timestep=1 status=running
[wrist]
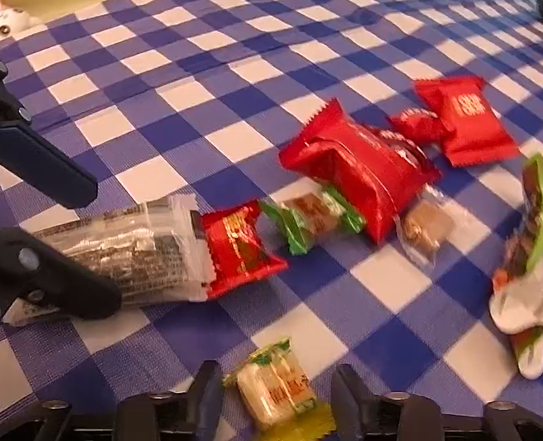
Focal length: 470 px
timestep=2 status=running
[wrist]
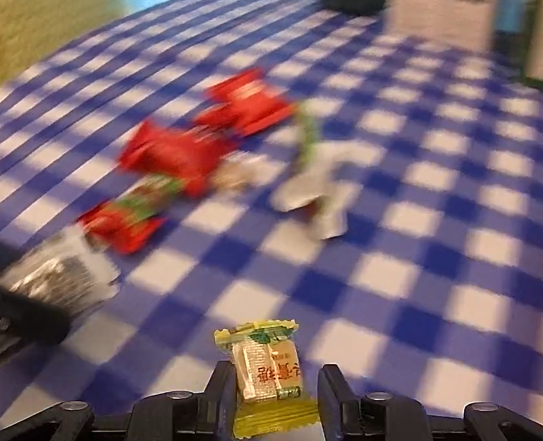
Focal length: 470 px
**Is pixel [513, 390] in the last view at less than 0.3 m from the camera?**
yes

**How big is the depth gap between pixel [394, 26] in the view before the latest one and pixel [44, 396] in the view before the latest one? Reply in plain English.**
It's 0.230 m farther away.

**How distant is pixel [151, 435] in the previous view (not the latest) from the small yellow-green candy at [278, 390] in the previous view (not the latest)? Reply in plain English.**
Looks like 0.079 m.

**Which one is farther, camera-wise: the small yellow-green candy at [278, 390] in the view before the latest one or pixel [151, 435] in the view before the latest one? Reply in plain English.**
I'd go with the small yellow-green candy at [278, 390] in the view before the latest one.

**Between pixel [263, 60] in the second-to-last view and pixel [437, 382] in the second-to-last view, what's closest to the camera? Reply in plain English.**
Pixel [437, 382] in the second-to-last view is in front.

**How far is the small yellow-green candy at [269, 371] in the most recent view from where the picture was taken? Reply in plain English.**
It's about 0.134 m away.

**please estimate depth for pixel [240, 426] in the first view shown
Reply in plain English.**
Close to 0.152 m.

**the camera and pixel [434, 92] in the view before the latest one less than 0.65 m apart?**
yes

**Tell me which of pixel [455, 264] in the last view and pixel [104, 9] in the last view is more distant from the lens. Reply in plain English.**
Pixel [104, 9] in the last view sits farther back.

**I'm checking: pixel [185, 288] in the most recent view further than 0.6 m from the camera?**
no

